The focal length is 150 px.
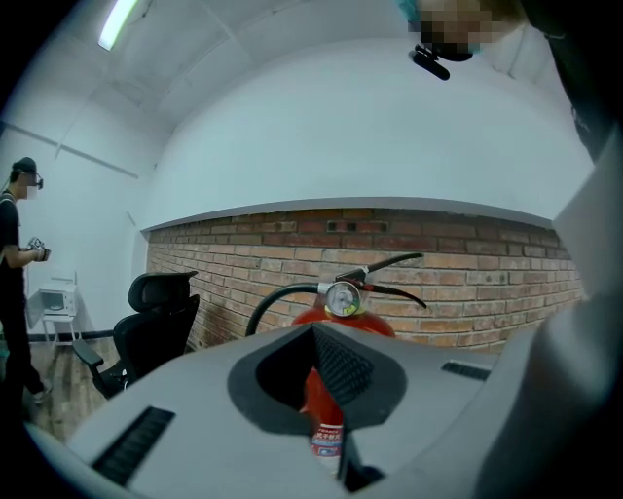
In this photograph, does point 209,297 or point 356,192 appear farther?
point 209,297

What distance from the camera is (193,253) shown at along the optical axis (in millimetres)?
885

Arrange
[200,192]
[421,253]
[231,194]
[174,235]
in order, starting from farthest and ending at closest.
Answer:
[174,235] → [200,192] → [231,194] → [421,253]

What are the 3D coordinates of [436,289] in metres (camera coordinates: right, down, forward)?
(0.448, 0.141, 0.425)

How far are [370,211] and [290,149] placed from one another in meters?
0.40

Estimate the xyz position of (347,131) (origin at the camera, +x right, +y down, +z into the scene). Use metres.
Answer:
(0.131, -0.434, 0.444)

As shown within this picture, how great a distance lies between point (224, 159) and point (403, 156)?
0.85m

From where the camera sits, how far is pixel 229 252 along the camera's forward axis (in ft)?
2.47

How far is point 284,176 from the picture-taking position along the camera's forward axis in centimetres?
50.9

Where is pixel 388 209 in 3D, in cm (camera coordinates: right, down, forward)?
(29.7, -15.8, 51.4)

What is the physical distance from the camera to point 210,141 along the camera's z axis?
0.78 metres

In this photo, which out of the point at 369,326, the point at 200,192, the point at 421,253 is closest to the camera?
the point at 369,326

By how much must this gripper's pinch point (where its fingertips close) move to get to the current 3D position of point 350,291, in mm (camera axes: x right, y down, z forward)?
(34, -9, 41)

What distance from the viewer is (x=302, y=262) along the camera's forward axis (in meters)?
0.60

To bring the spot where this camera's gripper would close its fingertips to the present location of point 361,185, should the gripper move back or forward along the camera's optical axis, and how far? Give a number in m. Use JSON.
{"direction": "forward", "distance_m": 0.304}

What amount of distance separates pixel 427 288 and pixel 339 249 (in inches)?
14.19

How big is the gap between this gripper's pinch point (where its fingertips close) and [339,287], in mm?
52

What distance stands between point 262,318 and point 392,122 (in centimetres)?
95.9

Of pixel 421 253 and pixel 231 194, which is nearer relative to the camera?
pixel 421 253

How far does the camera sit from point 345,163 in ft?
1.43

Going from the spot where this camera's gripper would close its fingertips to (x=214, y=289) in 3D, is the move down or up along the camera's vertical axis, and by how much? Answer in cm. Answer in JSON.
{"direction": "down", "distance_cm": 17.8}

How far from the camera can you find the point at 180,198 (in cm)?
80.4

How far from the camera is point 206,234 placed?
849mm

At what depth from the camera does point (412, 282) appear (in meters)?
0.46

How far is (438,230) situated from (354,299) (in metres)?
0.53

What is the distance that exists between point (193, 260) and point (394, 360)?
1.19 metres

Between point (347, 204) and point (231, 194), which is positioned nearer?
point (347, 204)
